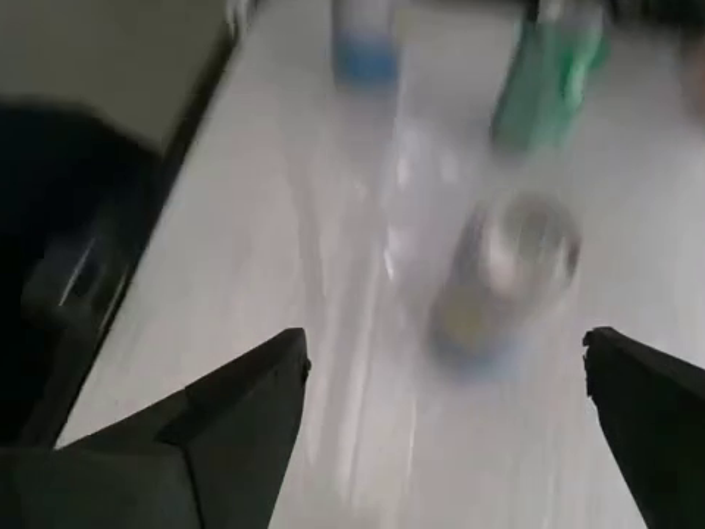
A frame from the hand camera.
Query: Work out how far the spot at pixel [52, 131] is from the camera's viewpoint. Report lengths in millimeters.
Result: Somewhere near 505 mm.
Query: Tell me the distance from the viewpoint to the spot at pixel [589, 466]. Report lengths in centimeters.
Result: The camera is 29.1 cm from the spot at pixel [589, 466].
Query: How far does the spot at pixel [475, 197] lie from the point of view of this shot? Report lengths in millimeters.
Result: 397 mm from the camera.
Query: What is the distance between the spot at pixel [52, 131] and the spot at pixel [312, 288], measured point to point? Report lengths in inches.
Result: I'd say 13.5 in.
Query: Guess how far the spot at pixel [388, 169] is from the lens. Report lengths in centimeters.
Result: I'd say 41.3 cm.
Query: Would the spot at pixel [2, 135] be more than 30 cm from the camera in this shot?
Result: yes
